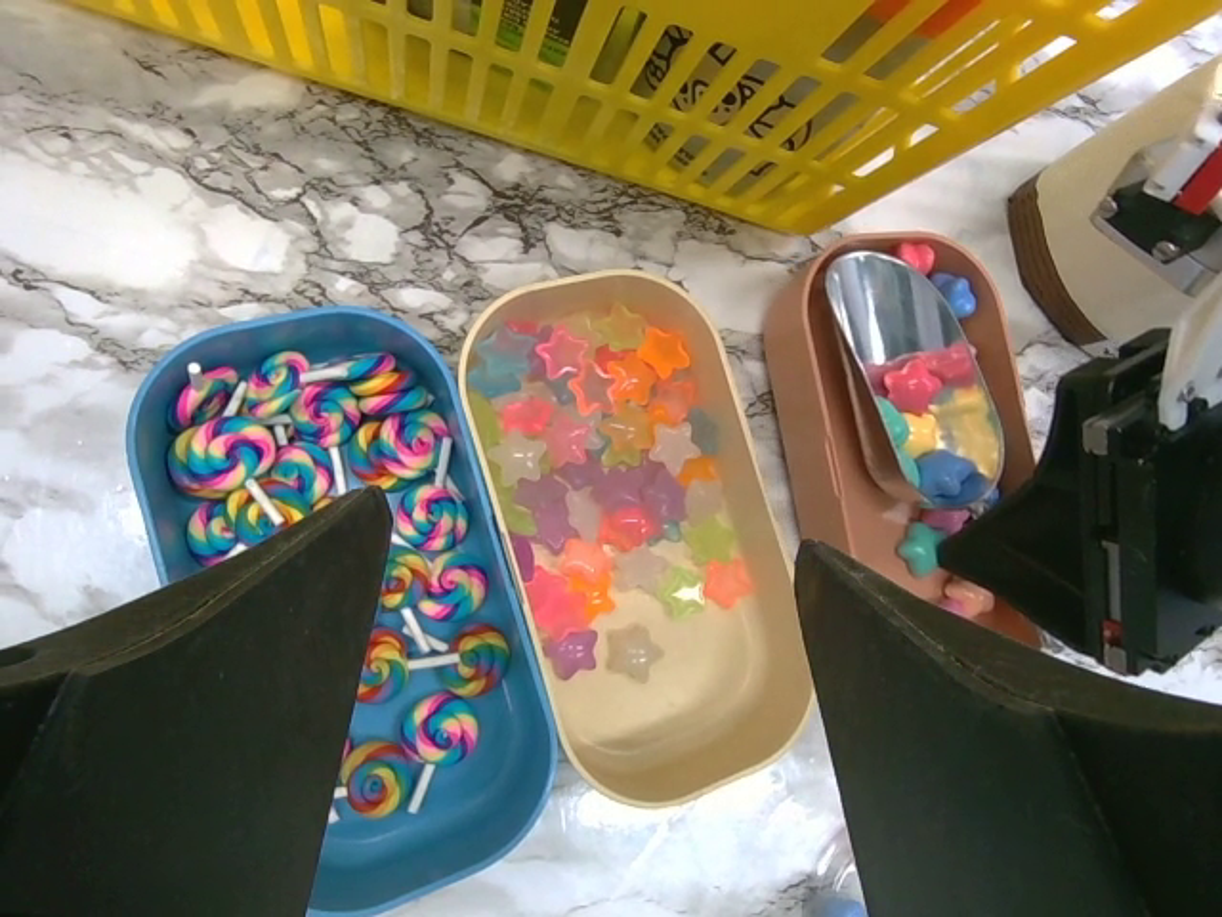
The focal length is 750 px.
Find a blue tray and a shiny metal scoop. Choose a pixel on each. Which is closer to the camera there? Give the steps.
Blue tray: at (485, 801), depth ~ 26.7 cm
Shiny metal scoop: at (923, 402), depth ~ 32.5 cm
Depths: 26.7 < 32.5
Closer to the camera: blue tray
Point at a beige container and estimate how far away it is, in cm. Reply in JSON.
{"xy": [718, 711], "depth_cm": 30.1}
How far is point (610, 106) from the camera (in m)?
0.268
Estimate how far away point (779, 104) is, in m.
0.250
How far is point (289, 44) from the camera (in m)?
0.265
